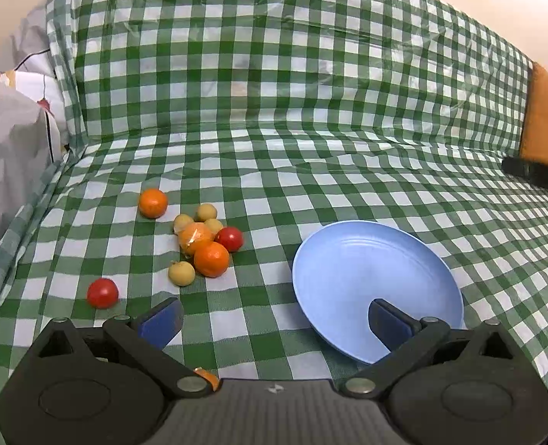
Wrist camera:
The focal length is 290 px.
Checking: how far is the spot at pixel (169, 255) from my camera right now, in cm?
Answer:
31.5 cm
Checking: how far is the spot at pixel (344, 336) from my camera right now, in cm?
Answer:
25.1 cm
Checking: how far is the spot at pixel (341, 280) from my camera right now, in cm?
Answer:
30.8 cm
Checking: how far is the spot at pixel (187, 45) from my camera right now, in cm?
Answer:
46.2 cm
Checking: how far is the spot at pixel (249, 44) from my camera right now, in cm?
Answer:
49.5 cm
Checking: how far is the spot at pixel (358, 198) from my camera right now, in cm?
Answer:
44.1 cm
